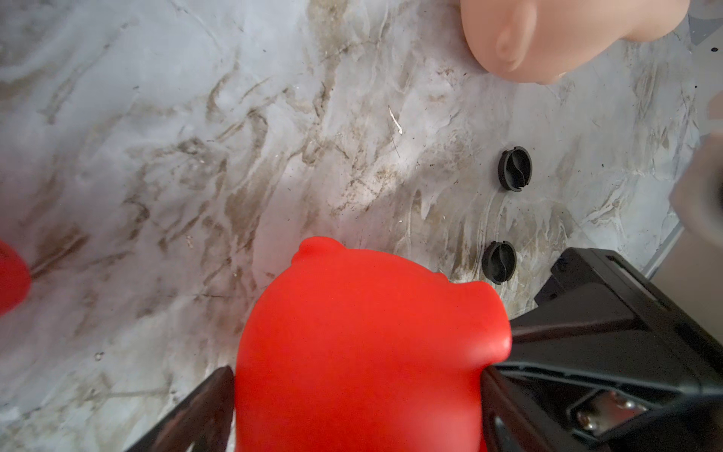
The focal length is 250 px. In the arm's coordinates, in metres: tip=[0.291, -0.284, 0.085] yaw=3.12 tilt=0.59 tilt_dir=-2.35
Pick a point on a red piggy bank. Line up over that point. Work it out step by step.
Red piggy bank: at (370, 342)
Where the gripper would land: (357, 378)
Offset right in the picture ≈ -0.001 m
Offset up in the picture ≈ 0.019 m
Picture right, in the arm's axes = (cos(yaw), sin(yaw)) = (cos(3.12), sin(3.12)) = (-1.000, 0.022)
Picture up, in the arm's axes = (-sin(yaw), cos(yaw)) = (-0.022, -1.000)
Move = offset right × picture right + offset up × picture up = -0.001 × (-1.000, 0.022) + 0.019 × (-0.022, -1.000) = (0.001, -0.019) m
New position = tip + move = (0.291, -0.284) + (0.001, -0.019) = (0.292, -0.303) m
Distance to move = √(0.001² + (-0.019)²) = 0.019 m
Already lined up (within 0.02 m)? 0.019 < 0.02, so yes
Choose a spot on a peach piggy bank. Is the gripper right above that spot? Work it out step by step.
Peach piggy bank: at (531, 40)
Where the gripper would land: (357, 378)
Offset right in the picture ≈ 0.109 m
Offset up in the picture ≈ 0.147 m
Picture right, in the arm's axes = (cos(yaw), sin(yaw)) = (cos(3.12), sin(3.12)) = (-1.000, 0.022)
Picture up, in the arm's axes = (-sin(yaw), cos(yaw)) = (-0.022, -1.000)
Move = offset right × picture right + offset up × picture up = 0.109 × (-1.000, 0.022) + 0.147 × (-0.022, -1.000) = (-0.112, -0.145) m
New position = tip + move = (0.291, -0.284) + (-0.112, -0.145) = (0.179, -0.429) m
Distance to move = √((-0.112)² + (-0.145)²) = 0.183 m
Lined up (within 0.02 m)? 0.183 ≥ 0.02, so no
